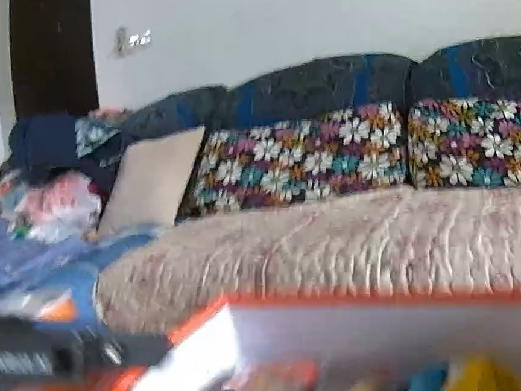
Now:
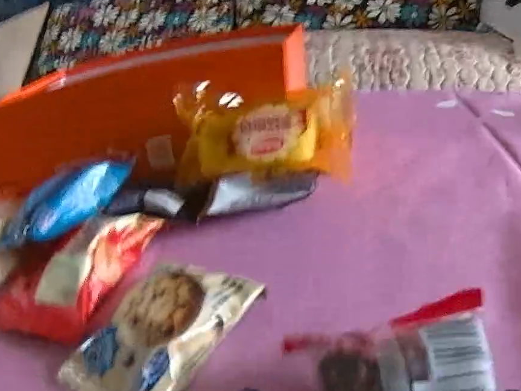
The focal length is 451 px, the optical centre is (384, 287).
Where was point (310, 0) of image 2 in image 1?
[488, 152]
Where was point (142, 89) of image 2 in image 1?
out of view
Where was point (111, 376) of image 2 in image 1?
out of view
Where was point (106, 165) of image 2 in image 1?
out of view
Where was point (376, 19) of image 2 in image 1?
out of view
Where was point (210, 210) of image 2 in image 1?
out of view
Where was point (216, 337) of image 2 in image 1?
out of view
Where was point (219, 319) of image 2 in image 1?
out of view
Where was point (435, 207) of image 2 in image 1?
out of view
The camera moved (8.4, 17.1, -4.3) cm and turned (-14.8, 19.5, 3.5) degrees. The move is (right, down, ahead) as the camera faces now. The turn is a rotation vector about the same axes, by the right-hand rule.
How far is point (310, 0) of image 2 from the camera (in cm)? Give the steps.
Same point in image 1: (488, 152)
Lens distortion: too large to triangulate
Depth ≈ 113.3 cm
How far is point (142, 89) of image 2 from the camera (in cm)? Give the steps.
Same point in image 1: out of view, so can't triangulate
Depth ≈ 25.3 cm
